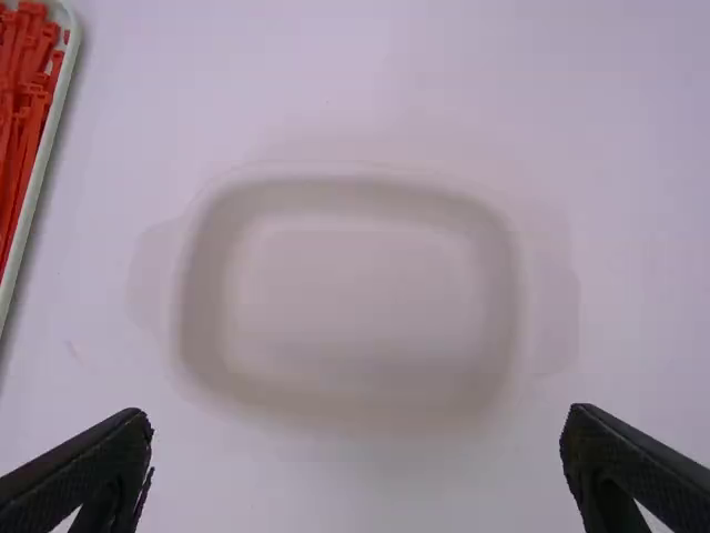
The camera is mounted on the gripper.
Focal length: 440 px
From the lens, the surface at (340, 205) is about eleven inches away.
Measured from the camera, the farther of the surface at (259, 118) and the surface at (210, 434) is the surface at (259, 118).
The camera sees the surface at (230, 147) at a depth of twelve inches.
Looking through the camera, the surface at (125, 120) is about twelve inches away.
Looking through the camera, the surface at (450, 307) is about ten inches away.
